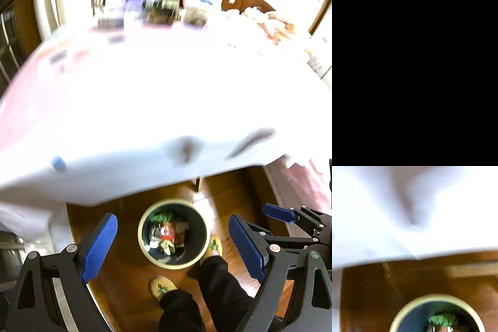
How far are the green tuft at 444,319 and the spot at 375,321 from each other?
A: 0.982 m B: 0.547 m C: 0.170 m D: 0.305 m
D
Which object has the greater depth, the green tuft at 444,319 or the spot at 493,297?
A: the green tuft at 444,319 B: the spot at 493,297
B
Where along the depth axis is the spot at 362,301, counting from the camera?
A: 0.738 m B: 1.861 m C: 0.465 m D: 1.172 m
A
